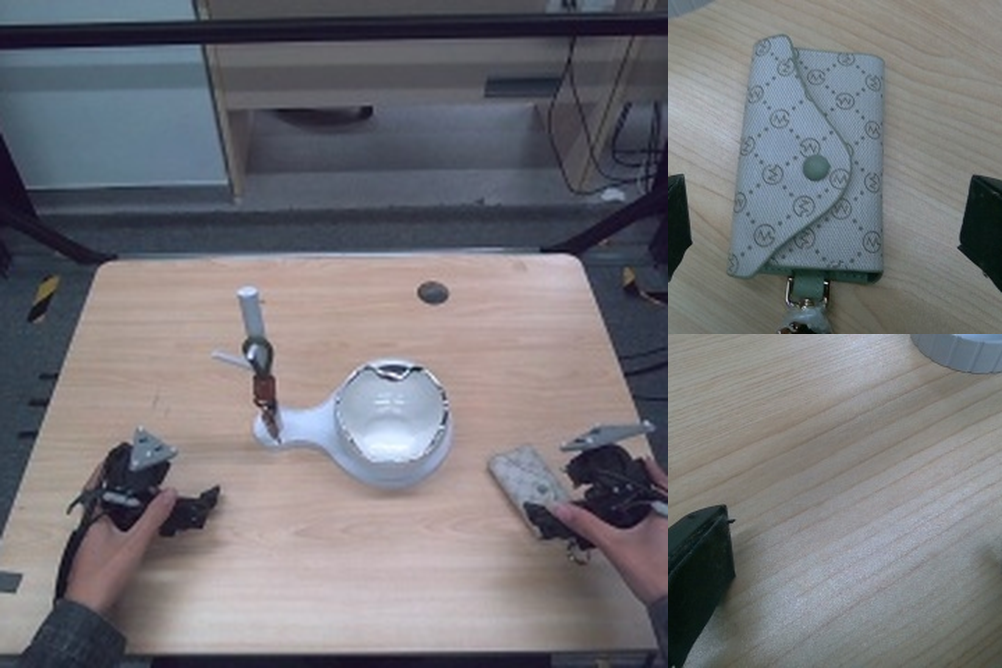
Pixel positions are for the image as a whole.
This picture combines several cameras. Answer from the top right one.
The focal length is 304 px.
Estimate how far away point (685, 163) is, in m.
0.15
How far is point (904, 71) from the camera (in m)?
0.16
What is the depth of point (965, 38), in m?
0.17
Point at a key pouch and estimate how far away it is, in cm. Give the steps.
Location: (810, 156)
Opposite edges: (805, 270), (813, 50)
Apparent span = √((813 − 805)² + (270 − 50)²) = 220 px
Actual span ≈ 9.6 cm
Depth = focal length × actual span / apparent span = 304 × 9.6 / 220 = 13.3 cm
